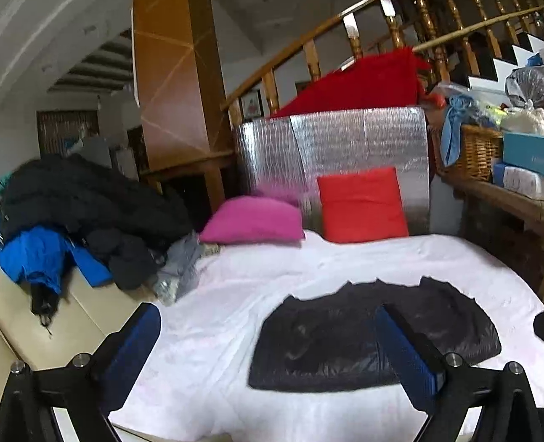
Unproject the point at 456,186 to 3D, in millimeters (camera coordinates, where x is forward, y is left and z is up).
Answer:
(933, -824, 160)

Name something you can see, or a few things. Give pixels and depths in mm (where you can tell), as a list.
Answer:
- red cushion (363, 203): 1128 mm
- cluttered wooden table (526, 203)
- pink cushion (253, 219): 945 mm
- silver foil panel (330, 144): 1213 mm
- white sheet (287, 274): 854 mm
- black padded garment (333, 341): 433 mm

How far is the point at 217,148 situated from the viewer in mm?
1206

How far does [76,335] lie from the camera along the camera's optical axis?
49.3 cm

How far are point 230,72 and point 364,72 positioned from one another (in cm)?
372.8

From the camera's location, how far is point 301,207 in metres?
1.34

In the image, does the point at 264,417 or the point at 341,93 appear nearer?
the point at 264,417

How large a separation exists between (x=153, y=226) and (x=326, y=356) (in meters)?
0.67

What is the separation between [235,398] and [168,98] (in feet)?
4.04

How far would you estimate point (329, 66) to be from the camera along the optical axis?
3.54m

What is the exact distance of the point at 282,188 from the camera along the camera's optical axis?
132.8 cm

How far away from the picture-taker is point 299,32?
11.639 feet

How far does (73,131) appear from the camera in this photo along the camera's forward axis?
3.32 m

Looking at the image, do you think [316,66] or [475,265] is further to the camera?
[316,66]

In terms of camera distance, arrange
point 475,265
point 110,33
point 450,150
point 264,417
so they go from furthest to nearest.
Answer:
point 110,33 → point 450,150 → point 475,265 → point 264,417

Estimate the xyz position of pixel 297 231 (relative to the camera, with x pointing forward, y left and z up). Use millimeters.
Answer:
(906, -89, -38)

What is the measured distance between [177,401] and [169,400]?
2.0 cm

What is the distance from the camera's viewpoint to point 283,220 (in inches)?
37.96
